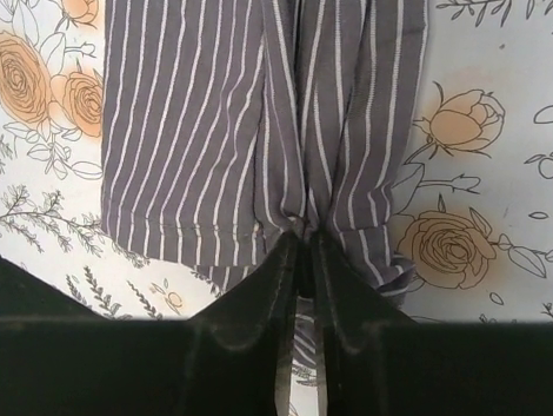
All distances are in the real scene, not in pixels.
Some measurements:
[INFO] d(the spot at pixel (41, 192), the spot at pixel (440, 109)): 19.3 centimetres
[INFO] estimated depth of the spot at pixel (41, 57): 19.0 centimetres
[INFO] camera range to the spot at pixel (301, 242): 13.6 centimetres
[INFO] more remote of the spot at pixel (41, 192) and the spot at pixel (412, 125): the spot at pixel (41, 192)
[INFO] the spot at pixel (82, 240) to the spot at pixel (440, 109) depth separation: 10.9 centimetres
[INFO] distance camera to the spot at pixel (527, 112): 10.9 centimetres
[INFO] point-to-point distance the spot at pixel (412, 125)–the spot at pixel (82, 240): 17.1 centimetres
